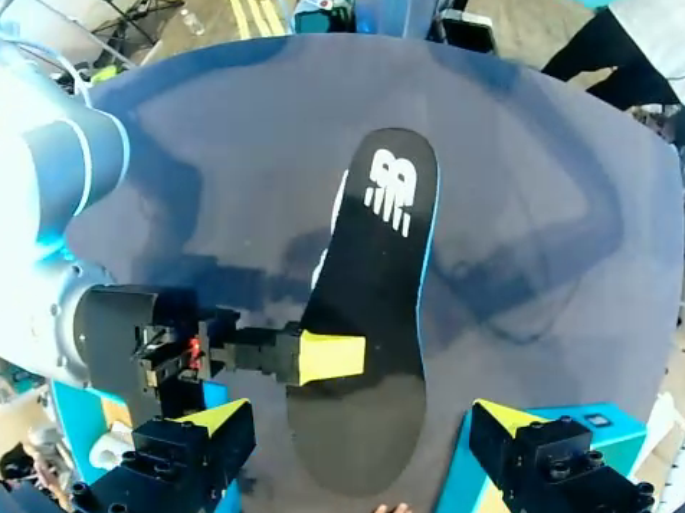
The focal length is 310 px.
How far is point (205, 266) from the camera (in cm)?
44.5
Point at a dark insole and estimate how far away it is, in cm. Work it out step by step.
Location: (357, 426)
Edges: (305, 309), (418, 315)
Size in pixels = √((418 − 305)² + (315 − 309)²) = 113 px
Actual size ≈ 6.5 cm
Distance from the camera = focal length × actual size ÷ size in pixels = 310 × 6.5 ÷ 113 = 17.8 cm
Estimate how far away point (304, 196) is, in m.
0.43
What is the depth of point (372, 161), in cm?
18.5
